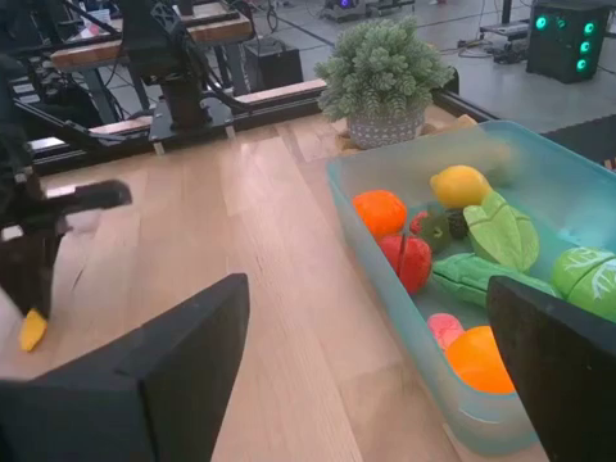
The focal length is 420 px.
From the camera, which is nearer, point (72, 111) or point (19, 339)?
point (19, 339)

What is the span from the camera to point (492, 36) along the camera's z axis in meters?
4.155

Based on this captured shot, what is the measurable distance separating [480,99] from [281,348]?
335.0cm

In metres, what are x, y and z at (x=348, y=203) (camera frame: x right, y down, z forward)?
(0.031, -0.021, 0.315)

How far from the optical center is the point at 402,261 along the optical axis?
299 millimetres

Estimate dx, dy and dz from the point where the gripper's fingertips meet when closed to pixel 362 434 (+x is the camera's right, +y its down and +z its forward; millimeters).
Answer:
(14, 98, 127)

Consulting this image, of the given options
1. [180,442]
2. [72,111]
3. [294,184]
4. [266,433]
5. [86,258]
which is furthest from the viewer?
[72,111]

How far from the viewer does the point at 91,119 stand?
1991 mm

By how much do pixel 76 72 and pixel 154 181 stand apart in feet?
5.493

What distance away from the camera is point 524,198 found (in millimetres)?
386

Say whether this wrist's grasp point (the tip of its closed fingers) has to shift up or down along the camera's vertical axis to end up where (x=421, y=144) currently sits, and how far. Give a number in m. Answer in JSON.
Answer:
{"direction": "up", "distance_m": 0.100}

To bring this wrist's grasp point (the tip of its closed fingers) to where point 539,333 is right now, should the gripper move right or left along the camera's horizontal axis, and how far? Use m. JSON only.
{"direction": "right", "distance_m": 0.030}

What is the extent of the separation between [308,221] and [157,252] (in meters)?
0.153

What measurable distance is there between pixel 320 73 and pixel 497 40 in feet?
14.344

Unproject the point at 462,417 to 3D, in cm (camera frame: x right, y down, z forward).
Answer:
(7.8, 9.4, 20.5)

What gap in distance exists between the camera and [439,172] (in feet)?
1.312

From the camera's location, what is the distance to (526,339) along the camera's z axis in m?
0.086

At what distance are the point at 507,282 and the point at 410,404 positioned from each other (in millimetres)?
175

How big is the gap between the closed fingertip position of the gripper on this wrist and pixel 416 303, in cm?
21.0

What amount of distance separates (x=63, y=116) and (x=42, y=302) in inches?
72.35

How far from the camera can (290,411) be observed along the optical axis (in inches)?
10.05

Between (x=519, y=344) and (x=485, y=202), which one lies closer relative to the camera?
(x=519, y=344)

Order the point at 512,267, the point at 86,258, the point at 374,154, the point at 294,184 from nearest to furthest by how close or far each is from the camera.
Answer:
the point at 512,267 < the point at 374,154 < the point at 86,258 < the point at 294,184

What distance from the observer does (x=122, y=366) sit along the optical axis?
62mm

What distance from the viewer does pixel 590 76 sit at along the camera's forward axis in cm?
317.6

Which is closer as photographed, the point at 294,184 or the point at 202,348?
the point at 202,348

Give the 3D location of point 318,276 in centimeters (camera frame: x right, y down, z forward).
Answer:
(1.0, 3.8, 35.2)
